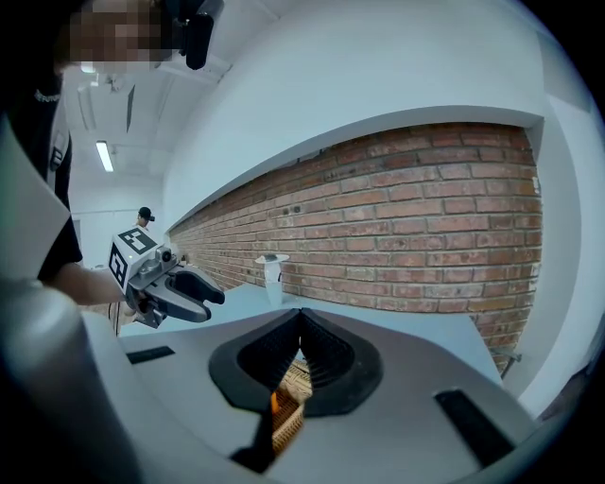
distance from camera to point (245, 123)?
64.1 cm
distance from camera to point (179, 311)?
13.9 cm
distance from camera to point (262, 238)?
82.9 cm
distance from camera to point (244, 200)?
89.6 cm
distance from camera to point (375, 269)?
49.7 cm
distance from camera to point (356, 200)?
51.3 cm
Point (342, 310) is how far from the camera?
54.7 cm
